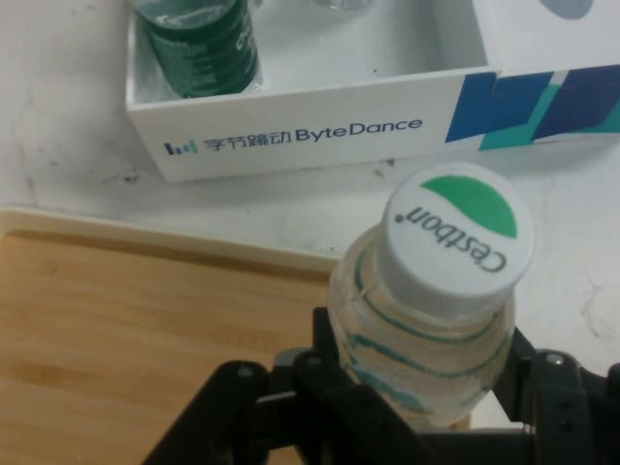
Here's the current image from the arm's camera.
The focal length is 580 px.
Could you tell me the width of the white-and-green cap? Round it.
3 cm

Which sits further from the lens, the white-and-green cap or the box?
the box

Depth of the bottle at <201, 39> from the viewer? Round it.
31 cm

